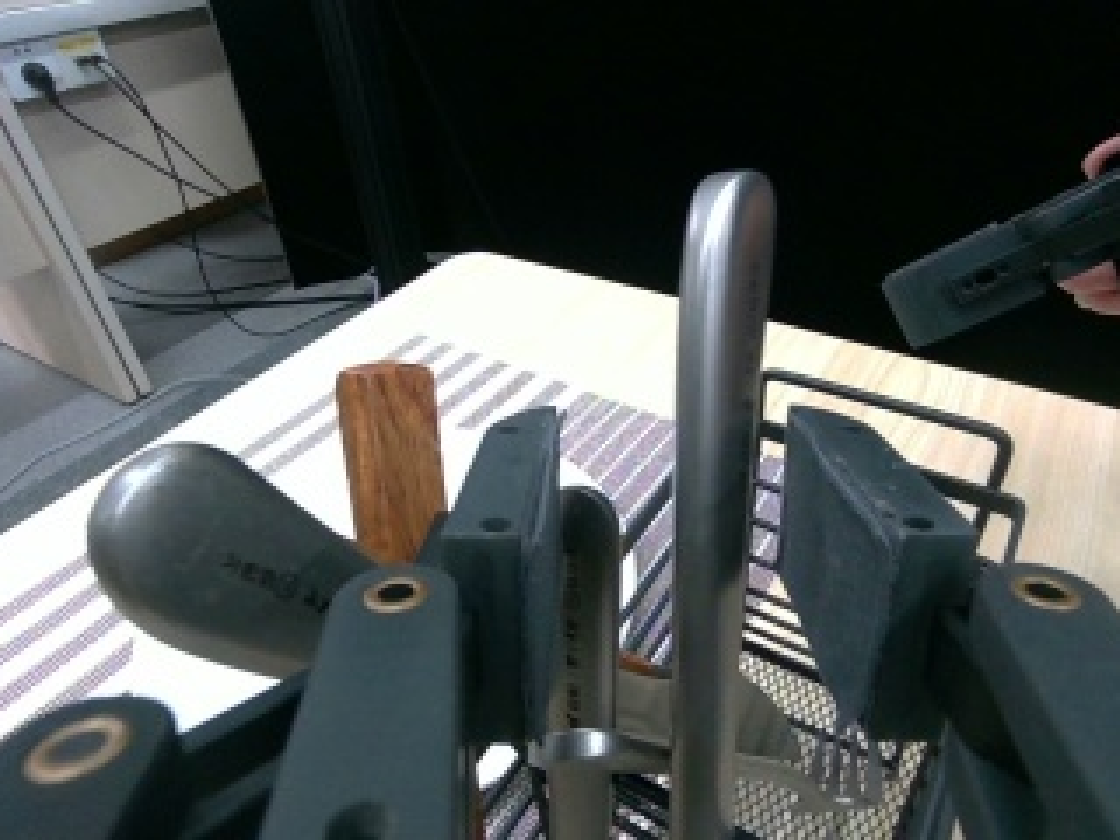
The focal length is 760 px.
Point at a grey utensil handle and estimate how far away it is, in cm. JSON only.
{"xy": [215, 558], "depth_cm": 7.3}
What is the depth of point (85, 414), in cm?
158.2
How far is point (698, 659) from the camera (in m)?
0.080
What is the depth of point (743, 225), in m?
0.075
